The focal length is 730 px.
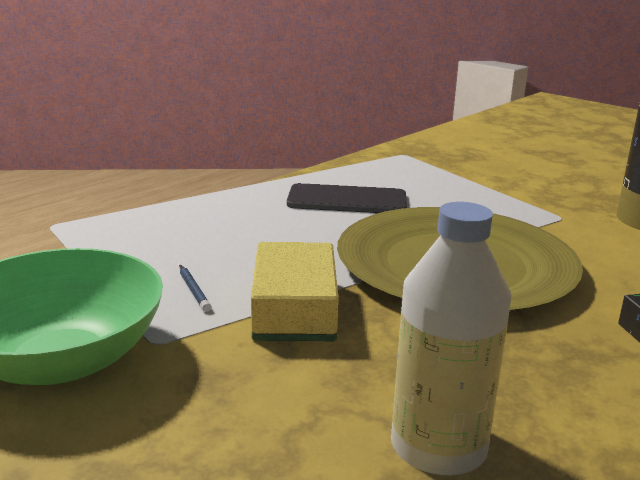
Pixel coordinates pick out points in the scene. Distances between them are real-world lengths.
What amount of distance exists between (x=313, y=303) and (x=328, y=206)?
288 mm

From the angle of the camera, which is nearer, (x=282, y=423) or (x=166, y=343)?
(x=282, y=423)

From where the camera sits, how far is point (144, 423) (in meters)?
0.493

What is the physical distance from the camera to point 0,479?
442 mm

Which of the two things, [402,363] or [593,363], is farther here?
[593,363]

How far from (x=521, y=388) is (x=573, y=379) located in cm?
4.5

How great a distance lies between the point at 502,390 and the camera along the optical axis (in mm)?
538

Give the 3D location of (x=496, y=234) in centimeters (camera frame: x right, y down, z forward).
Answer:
(18.9, -0.6, 78.0)

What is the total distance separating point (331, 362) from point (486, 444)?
146 mm

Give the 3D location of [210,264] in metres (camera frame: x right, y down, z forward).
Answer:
(-0.107, 0.024, 0.714)

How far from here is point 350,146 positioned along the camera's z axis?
3536 mm

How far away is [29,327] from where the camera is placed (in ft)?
1.934

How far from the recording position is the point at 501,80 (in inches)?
129.84

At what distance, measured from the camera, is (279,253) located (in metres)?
0.645

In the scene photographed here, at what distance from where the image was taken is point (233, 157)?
3.503 meters

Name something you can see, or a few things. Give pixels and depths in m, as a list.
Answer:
- bowl (72, 312): 0.606 m
- pen (195, 289): 0.650 m

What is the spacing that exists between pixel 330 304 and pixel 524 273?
0.230 m
